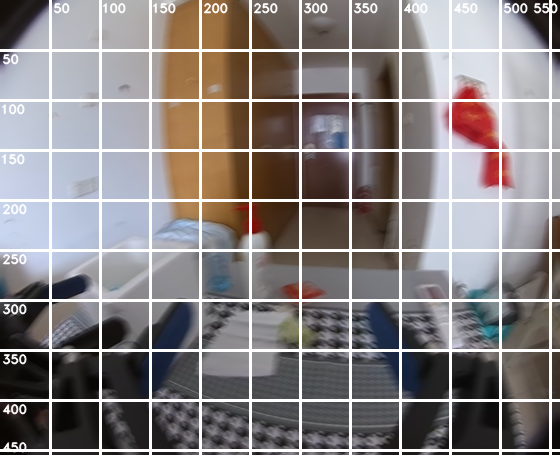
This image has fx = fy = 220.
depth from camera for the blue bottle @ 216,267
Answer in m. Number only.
0.47
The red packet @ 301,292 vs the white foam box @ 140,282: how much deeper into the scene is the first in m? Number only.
0.20
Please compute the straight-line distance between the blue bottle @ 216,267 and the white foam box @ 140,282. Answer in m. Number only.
0.24
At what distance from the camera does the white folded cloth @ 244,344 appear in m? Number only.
0.33
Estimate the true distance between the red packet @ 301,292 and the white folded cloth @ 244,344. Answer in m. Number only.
0.16
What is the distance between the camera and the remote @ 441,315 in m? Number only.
0.31
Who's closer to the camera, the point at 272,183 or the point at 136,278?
point at 136,278
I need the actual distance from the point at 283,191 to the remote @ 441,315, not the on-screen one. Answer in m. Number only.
2.56
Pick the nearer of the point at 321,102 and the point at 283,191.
point at 283,191
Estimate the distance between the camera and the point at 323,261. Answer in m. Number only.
2.12
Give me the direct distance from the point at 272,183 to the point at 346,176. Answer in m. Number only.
1.84
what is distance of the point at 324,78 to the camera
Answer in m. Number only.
3.15
